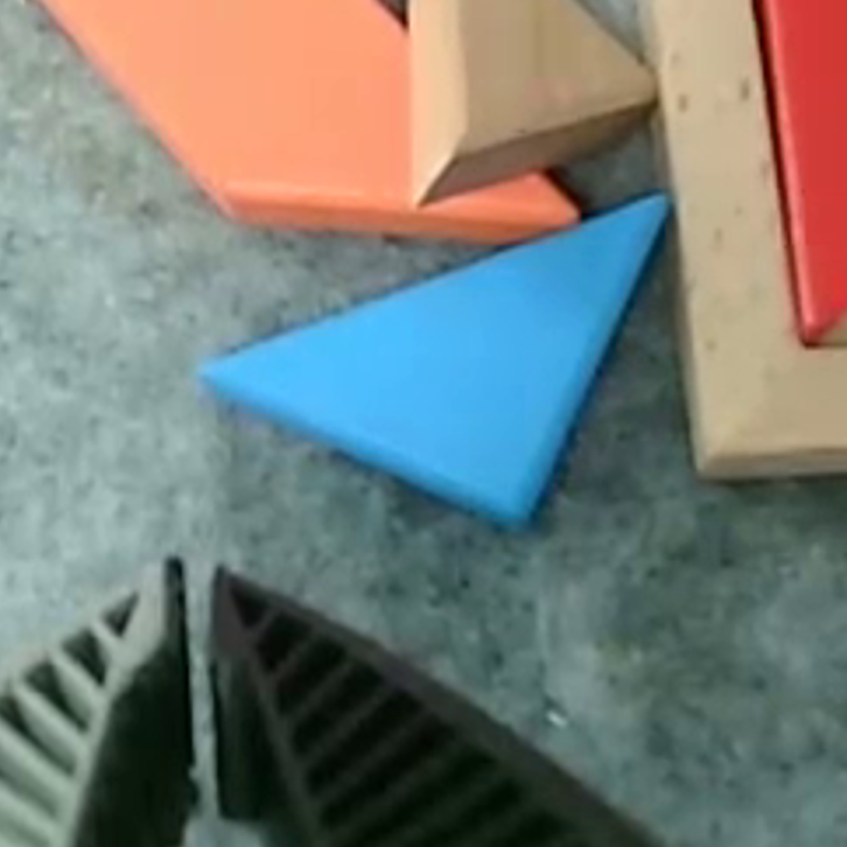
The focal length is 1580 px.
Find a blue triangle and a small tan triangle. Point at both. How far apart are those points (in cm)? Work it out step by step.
Blue triangle: pixel (446, 383), depth ≈ 14.8 cm
Small tan triangle: pixel (523, 85), depth ≈ 14.9 cm
Gap across the image ≈ 2.9 cm
Depth gap = 14.9 - 14.8 = 0.1 cm
Distance = sqrt(gap across the image^2 + depth gap^2) = sqrt(2.9^2 + 0.1^2) = 2.9 cm
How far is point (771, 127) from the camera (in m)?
0.152
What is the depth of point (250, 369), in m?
0.151
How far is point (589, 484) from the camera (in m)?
0.153
